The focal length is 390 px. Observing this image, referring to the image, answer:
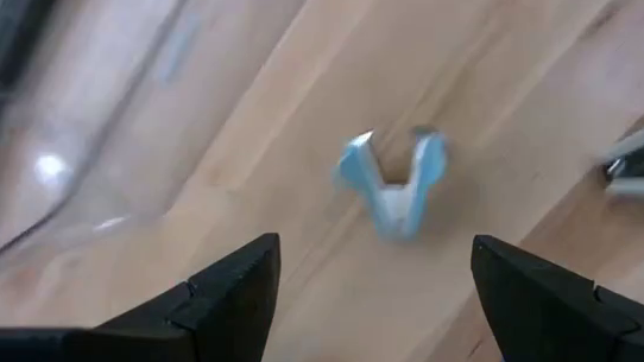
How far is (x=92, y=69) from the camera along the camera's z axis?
25.8cm

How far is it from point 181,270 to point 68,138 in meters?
0.121

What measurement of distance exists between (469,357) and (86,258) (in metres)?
0.251

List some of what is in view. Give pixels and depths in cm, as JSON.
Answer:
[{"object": "small light-blue staple remover", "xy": [397, 214], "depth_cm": 18.0}]

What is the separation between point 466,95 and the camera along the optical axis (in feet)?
0.603

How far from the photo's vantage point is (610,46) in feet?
0.536

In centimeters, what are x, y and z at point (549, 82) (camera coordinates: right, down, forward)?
(10.5, -4.5, 17.2)

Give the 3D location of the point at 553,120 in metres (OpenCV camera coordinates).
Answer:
(0.107, -0.028, 0.172)

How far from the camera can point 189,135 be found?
0.235 m

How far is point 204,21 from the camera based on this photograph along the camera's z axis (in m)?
0.229

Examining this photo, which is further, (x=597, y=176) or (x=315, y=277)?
(x=315, y=277)

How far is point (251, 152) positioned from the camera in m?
0.223

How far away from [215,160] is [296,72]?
0.070 meters

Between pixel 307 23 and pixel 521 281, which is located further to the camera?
pixel 307 23

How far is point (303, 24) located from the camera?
0.688ft

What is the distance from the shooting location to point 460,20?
0.602 feet

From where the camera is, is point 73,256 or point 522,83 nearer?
point 522,83

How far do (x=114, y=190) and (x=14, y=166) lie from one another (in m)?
0.091
